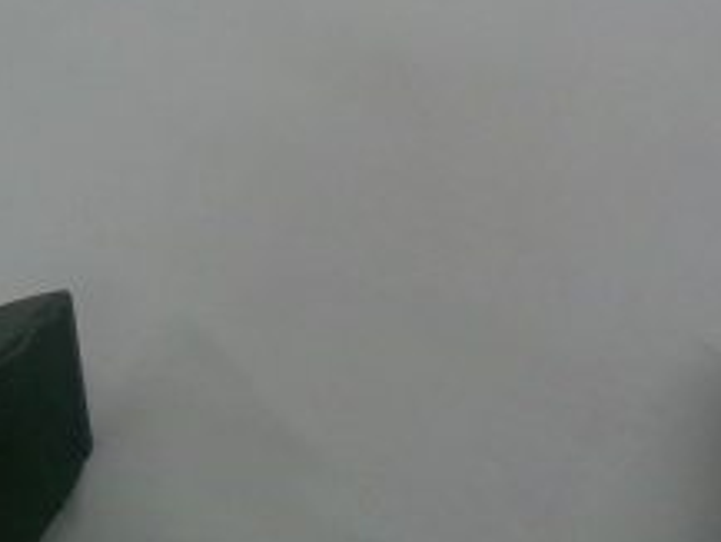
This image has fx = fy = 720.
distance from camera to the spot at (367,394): 10.1 cm
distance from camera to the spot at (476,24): 13.4 cm
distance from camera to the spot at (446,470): 9.6 cm
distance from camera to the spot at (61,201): 11.6 cm
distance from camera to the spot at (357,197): 11.6 cm
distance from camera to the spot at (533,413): 10.0 cm
